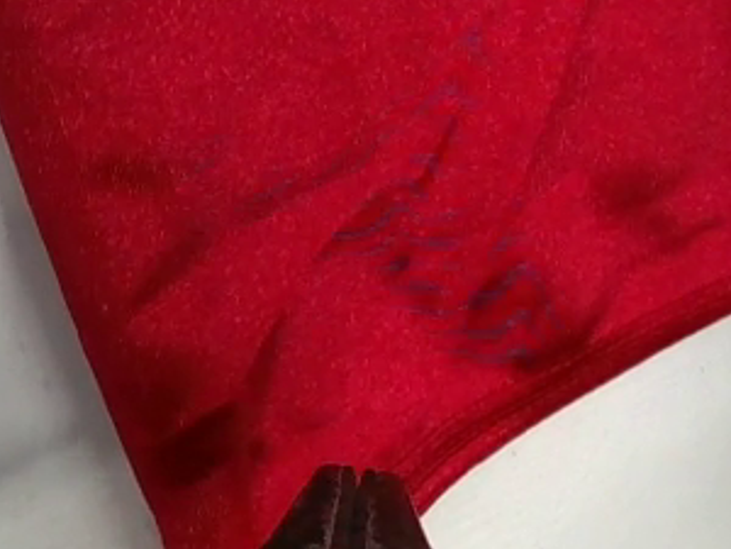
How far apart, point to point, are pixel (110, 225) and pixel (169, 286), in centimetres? ~1.4 cm
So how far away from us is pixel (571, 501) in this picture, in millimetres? ~244 mm
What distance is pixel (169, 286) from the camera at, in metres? ~0.159 m
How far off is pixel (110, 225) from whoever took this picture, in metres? ~0.152 m
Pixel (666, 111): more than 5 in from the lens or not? yes
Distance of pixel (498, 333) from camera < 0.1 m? no
